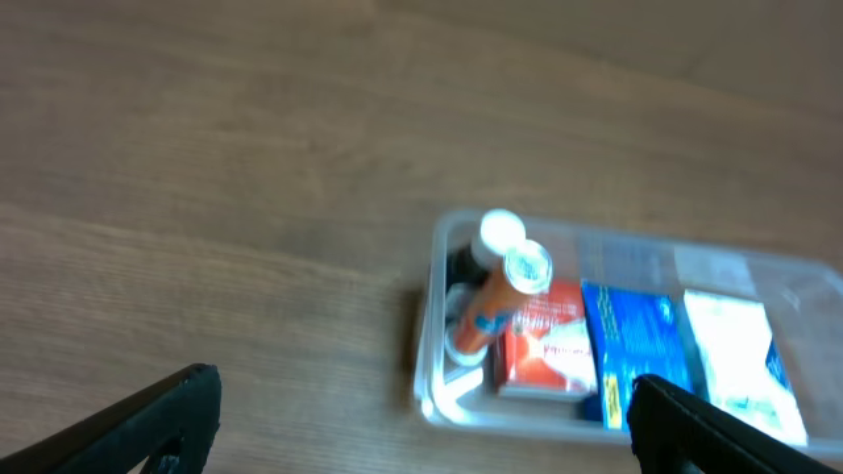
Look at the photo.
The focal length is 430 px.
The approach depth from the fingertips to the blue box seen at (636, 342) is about 0.193 m.
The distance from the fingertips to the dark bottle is 0.187 m.
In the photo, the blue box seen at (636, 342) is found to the right of the gripper.
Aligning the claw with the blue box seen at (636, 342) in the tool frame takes 0.167 m right and 0.148 m down.
